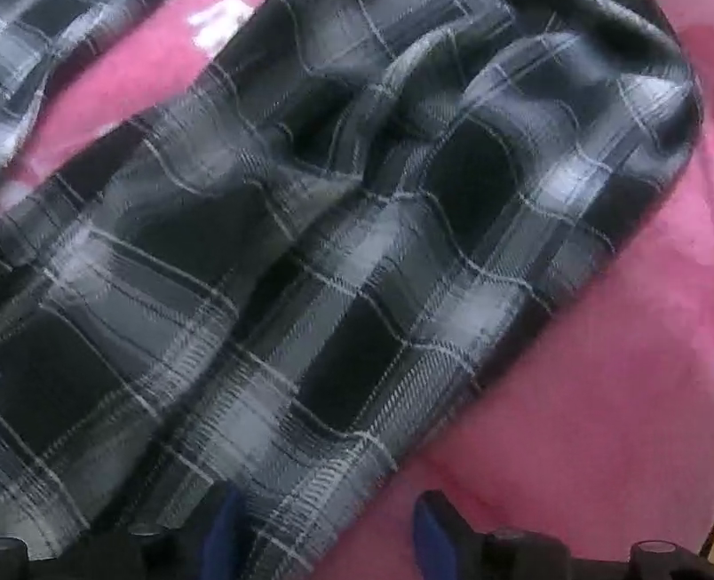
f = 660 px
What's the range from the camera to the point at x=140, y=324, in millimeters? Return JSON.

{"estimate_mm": 155}

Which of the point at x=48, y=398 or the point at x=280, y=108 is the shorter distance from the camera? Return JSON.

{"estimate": "point at x=48, y=398"}

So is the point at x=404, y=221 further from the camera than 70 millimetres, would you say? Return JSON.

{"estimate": true}

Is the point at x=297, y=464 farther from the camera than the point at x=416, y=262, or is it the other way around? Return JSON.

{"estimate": "point at x=416, y=262"}

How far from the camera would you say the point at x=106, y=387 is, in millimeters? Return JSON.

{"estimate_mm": 147}

